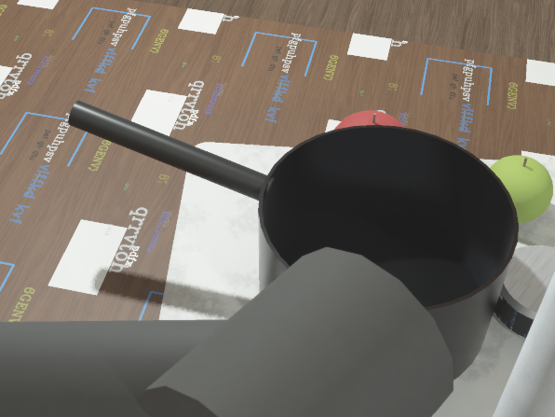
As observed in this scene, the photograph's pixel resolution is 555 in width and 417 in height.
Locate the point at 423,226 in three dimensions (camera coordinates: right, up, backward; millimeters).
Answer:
(132, -16, -882)

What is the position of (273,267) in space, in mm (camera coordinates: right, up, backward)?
(-3, -44, -731)

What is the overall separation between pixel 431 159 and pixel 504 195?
8.1cm

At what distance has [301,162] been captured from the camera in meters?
0.816

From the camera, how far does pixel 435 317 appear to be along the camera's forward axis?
695mm

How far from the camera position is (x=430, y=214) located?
868 mm

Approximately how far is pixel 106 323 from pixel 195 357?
50mm

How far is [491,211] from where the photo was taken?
0.799 meters

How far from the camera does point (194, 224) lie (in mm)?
894

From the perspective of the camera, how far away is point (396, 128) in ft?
2.693

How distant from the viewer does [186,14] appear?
1.129 metres

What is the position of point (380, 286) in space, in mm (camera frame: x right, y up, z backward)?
(28, -22, -270)

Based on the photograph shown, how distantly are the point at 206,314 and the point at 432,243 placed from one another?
0.709ft

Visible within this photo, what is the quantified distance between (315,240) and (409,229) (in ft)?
0.288

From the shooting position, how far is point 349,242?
2.884 feet

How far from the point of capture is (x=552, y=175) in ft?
3.130
